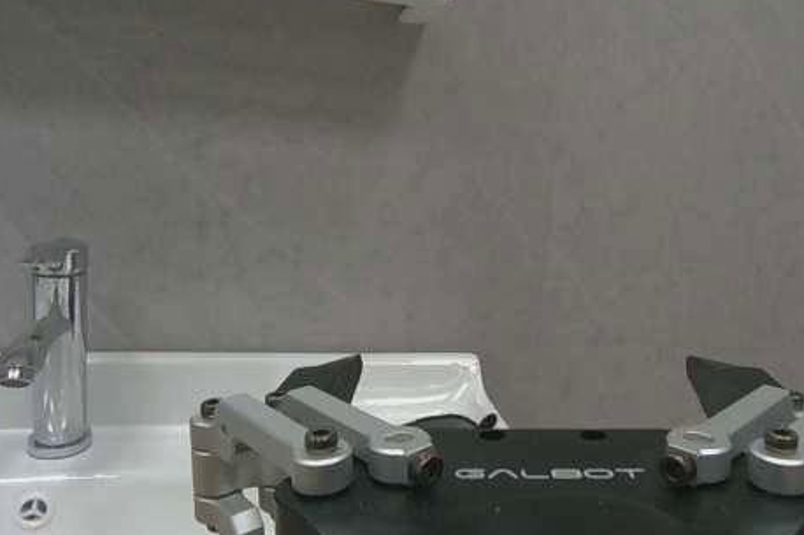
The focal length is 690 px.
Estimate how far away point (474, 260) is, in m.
0.80
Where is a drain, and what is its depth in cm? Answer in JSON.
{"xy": [34, 513], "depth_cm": 56.8}
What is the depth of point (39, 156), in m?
0.66
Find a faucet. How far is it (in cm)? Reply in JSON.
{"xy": [30, 365], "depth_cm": 50.9}
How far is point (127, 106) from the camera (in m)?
0.67
